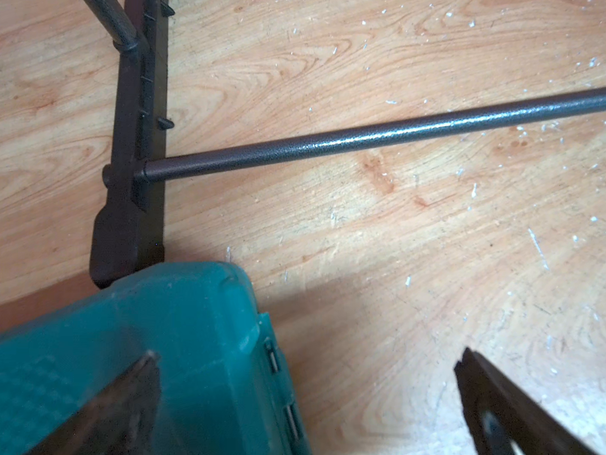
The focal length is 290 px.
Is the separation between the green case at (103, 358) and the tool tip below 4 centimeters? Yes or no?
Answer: no
